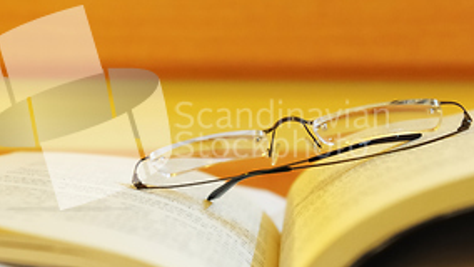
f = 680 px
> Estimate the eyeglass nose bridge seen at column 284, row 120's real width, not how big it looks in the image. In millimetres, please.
18 millimetres
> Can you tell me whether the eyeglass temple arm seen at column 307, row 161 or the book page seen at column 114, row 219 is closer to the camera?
the book page
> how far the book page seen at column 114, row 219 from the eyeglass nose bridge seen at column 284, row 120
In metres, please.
0.112 metres
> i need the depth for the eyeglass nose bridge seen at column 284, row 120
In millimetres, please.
274 millimetres
